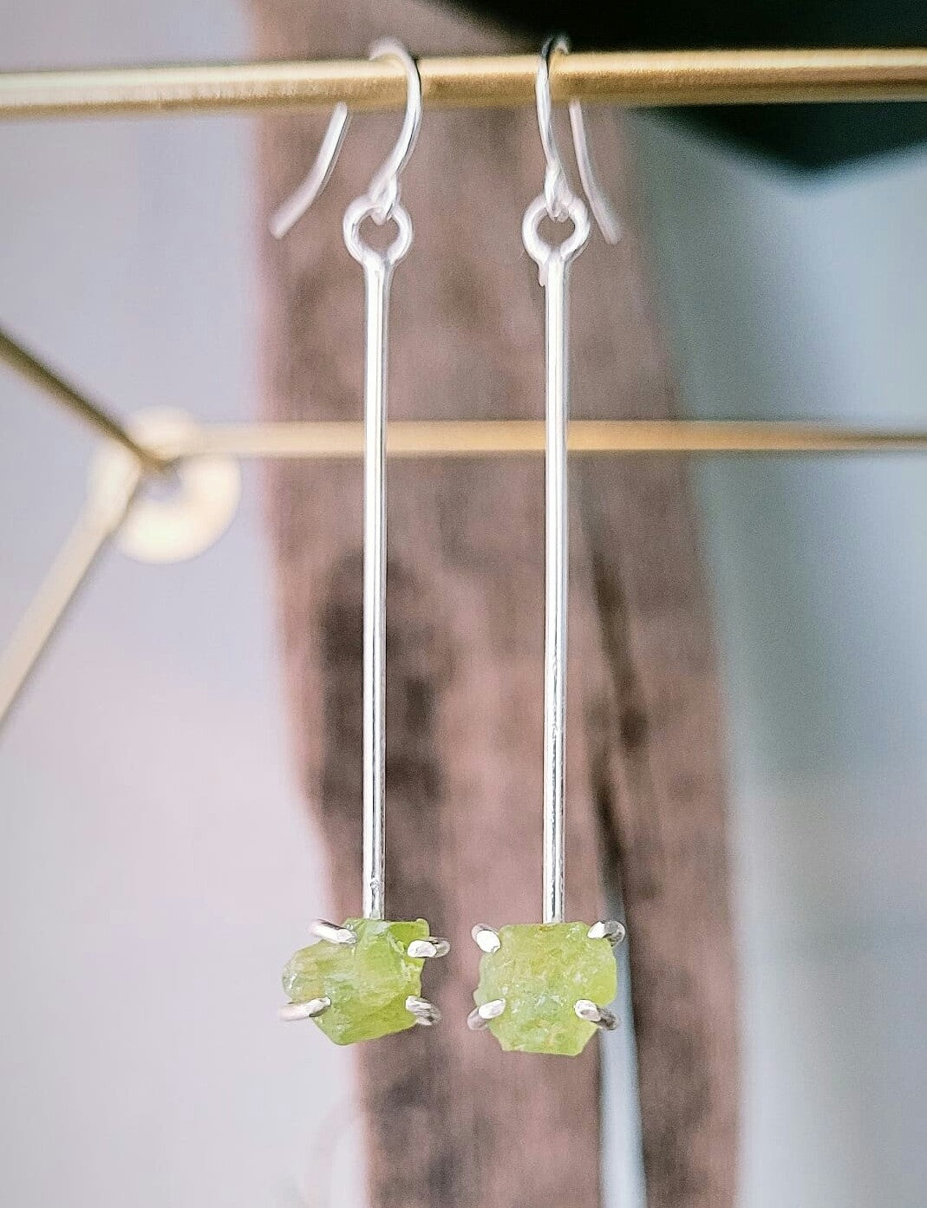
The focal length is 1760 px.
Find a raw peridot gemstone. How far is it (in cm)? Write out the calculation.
Location: (361, 980)
Edges: (292, 1002), (428, 933)
Span in the image = √((428 − 292)² + (1002 − 933)²) = 153 px
Physical span ≈ 1.0 cm
Distance = focal length × physical span / span in the image = 1760 × 1.0 / 153 = 11.5 cm
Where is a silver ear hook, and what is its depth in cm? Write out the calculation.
Location: (580, 147)
Edges: (544, 43), (607, 242)
Span in the image = √((607 − 544)² + (242 − 43)²) = 209 px
Physical span ≈ 1.4 cm
Distance = focal length × physical span / span in the image = 1760 × 1.4 / 209 = 11.8 cm
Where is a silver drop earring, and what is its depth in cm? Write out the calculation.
Location: (555, 950)
Edges: (548, 1052), (562, 37)
Span in the image = √((562 − 548)² + (1052 − 37)²) = 1015 px
Physical span ≈ 6.8 cm
Distance = focal length × physical span / span in the image = 1760 × 6.8 / 1015 = 11.8 cm
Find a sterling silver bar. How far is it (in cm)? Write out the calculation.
Location: (556, 577)
Edges: (556, 258), (556, 921)
Span in the image = 921 − 258 = 663 px
Physical span ≈ 4.5 cm
Distance = focal length × physical span / span in the image = 1760 × 4.5 / 663 = 11.9 cm
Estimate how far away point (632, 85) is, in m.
0.113
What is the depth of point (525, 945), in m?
0.116
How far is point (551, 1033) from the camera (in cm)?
11.6
